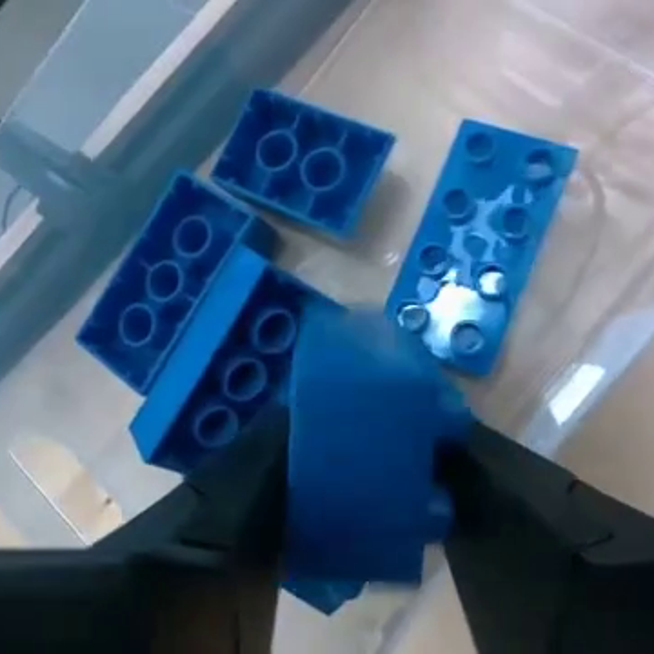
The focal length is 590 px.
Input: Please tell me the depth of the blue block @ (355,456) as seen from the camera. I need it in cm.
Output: The blue block @ (355,456) sits about 8.2 centimeters away.
